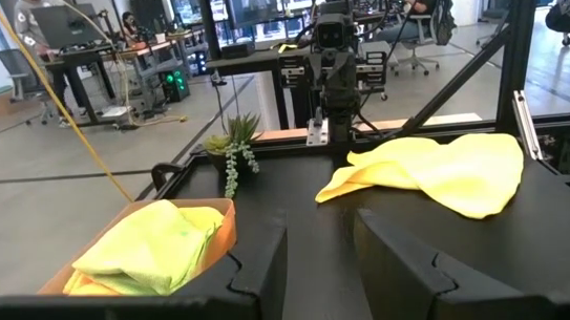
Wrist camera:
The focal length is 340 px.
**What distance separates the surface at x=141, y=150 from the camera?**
11 ft

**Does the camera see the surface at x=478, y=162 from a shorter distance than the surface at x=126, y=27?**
yes

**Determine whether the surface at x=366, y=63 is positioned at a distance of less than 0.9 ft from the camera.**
no

